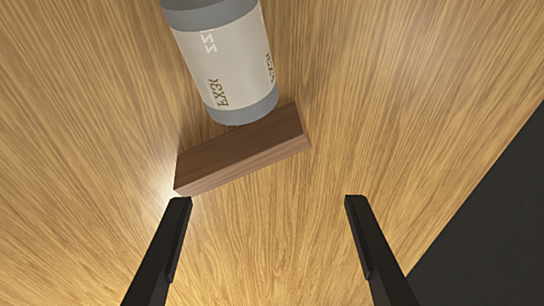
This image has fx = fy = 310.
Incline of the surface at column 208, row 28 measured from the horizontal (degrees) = 4
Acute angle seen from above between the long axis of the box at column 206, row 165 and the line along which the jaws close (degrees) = 26
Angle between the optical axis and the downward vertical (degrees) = 47
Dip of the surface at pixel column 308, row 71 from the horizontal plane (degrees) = 0
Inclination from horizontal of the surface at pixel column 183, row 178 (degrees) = 90
